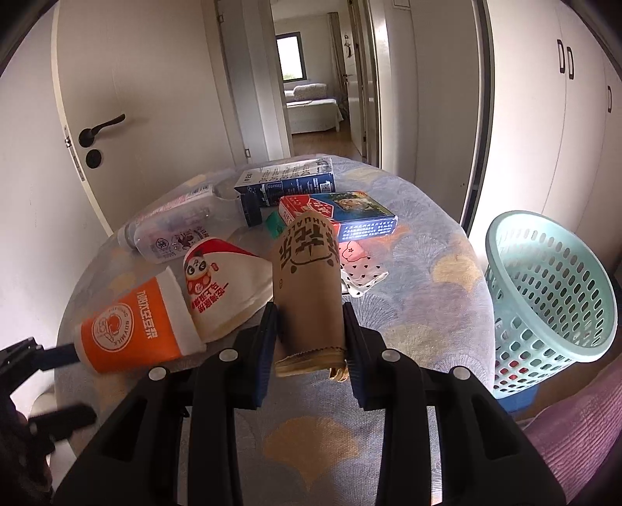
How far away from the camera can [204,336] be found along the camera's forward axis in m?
0.17

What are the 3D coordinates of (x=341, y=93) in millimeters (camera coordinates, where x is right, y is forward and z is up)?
(581, 3672, 2929)

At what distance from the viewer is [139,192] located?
584 mm

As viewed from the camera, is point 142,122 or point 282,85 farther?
point 282,85

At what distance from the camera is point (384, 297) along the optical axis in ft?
0.62

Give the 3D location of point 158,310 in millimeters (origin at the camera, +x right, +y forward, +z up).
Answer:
(-122, 160, -46)

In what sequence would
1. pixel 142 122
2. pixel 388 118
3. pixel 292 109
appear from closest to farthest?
pixel 142 122 < pixel 388 118 < pixel 292 109

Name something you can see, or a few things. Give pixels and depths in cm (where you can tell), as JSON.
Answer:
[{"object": "mint green basket", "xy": [552, 296]}, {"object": "orange paper cup", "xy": [136, 327], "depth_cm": 14.8}, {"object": "round table", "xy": [428, 311], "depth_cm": 16.8}, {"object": "dark blue carton", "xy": [288, 183], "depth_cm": 28.8}, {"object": "dotted wrapper", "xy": [362, 273], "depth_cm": 20.2}, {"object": "folded brown paper bag", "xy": [309, 288], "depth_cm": 10.4}]

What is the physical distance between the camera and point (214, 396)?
57mm

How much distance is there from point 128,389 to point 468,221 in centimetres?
84.9

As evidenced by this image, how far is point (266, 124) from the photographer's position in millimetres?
2121

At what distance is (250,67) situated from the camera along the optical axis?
5.592ft

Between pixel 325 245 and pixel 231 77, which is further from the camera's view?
pixel 231 77

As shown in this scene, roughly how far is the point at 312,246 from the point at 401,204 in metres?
0.20

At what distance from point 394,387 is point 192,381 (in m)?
0.07

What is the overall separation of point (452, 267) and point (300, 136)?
12.063ft

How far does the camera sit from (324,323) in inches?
3.68

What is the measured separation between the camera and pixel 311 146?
299.9cm
